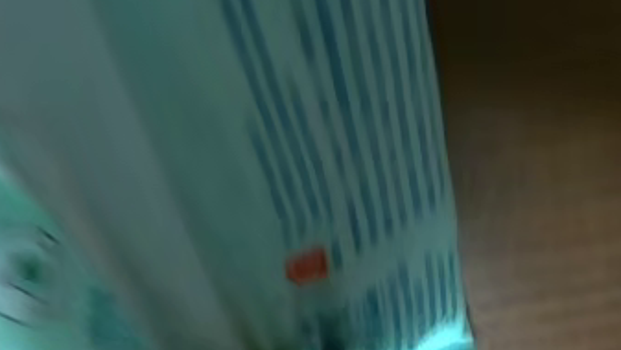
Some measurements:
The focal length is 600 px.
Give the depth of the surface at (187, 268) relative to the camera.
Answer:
4.1 inches
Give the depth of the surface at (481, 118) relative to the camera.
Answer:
3.8 inches
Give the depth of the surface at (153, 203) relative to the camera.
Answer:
3.9 inches
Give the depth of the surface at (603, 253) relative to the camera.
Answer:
4.3 inches
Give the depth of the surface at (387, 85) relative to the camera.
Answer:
3.7 inches
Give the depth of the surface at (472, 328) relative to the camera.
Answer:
4.4 inches
